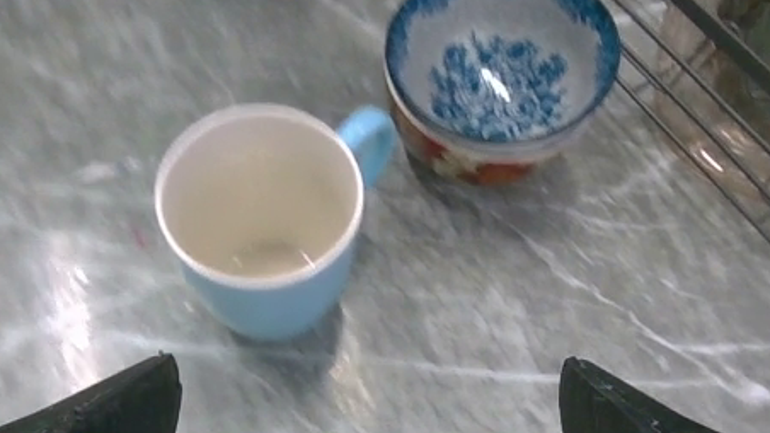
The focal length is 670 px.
If the light blue mug is the target, is a rightward correction in the camera view the wrong move? -> yes
If the gripper shifted slightly right, as seen from its camera, would its distance to the light blue mug become larger or smaller? -> larger
